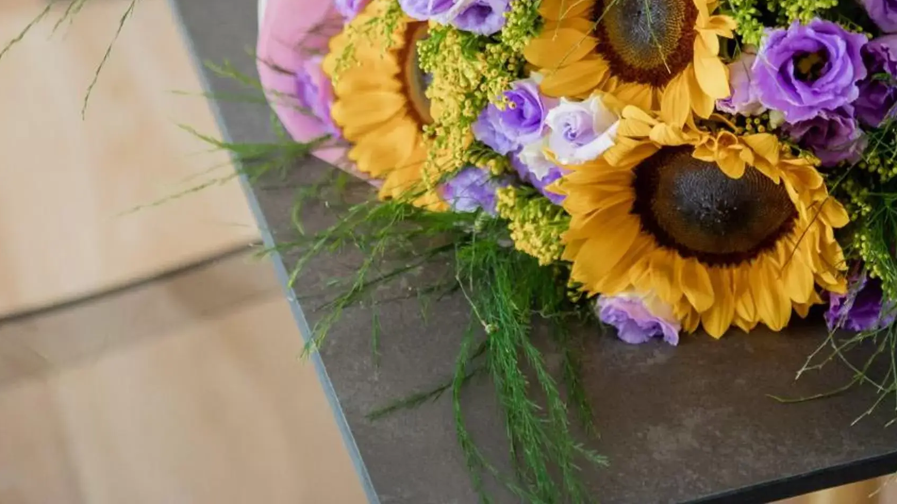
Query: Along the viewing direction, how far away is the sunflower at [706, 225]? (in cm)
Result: 114.1 centimeters.
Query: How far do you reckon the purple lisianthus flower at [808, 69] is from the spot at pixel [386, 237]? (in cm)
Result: 23.0 centimeters.
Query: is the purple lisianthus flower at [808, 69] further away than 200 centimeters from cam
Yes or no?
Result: No.
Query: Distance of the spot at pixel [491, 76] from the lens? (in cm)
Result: 114.4 centimeters.
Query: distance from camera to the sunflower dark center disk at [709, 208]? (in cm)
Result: 113.7 centimeters.
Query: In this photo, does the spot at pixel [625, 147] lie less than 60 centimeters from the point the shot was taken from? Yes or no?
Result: No.
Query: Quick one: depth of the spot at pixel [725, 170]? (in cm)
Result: 111.3 centimeters.
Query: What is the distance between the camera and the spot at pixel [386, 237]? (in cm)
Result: 121.5 centimeters.
